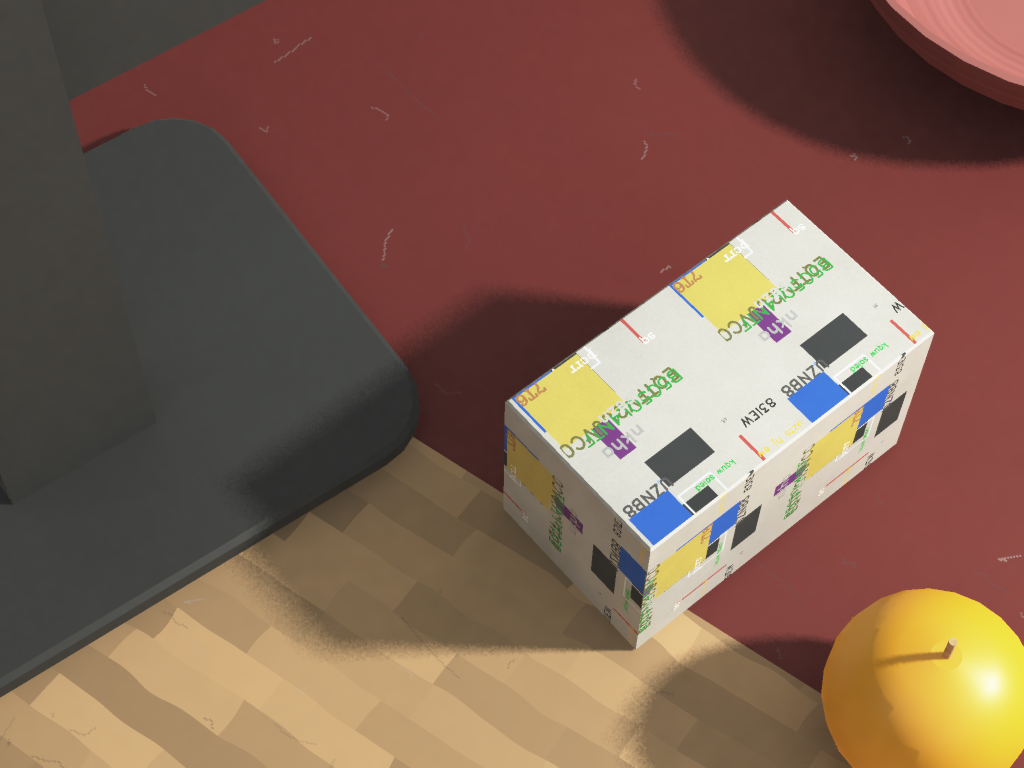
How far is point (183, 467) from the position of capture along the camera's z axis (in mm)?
699

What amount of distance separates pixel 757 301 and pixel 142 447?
212 millimetres

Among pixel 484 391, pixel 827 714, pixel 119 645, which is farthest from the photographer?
pixel 484 391

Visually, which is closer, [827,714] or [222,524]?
[827,714]

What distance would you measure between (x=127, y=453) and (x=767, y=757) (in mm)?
235

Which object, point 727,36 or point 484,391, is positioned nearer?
point 484,391

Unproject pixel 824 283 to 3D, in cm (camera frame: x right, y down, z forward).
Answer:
(10.0, -3.2, 66.5)

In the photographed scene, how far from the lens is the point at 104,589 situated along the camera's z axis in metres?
0.676

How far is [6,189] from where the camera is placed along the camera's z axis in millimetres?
571

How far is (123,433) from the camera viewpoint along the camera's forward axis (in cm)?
70.0

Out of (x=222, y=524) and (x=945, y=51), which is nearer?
(x=222, y=524)

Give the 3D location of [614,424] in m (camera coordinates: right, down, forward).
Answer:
(0.031, 0.012, 0.637)

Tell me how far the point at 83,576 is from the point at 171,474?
4.6 centimetres

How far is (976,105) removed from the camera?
0.795 m

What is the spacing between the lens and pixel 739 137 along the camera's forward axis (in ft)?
2.580

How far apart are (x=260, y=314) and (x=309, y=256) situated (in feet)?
0.096

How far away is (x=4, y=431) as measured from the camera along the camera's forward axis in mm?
657

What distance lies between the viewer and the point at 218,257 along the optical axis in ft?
2.438

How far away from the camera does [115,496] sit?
69.4cm

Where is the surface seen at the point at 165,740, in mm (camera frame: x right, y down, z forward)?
(-110, 113, 660)

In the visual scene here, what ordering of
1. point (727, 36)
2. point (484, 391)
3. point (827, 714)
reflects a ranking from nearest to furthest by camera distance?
point (827, 714), point (484, 391), point (727, 36)

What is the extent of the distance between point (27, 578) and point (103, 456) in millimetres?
50
